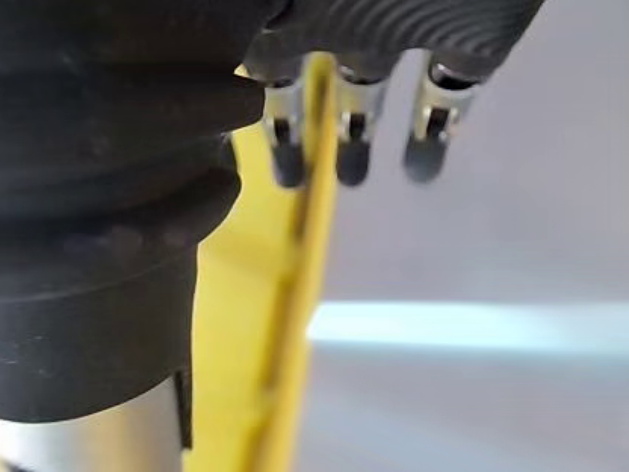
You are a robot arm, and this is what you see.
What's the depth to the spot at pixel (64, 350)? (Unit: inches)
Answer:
It's about 2.5 inches away.
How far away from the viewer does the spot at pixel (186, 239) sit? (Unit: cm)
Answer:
Roughly 6.5 centimeters from the viewpoint.
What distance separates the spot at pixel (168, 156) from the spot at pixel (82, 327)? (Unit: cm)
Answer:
About 2.8 centimeters apart.
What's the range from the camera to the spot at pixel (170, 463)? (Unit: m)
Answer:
Depth: 0.086 meters.
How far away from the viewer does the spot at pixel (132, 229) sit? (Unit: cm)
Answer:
The depth is 5.8 centimeters.
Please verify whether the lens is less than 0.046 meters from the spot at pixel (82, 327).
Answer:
no
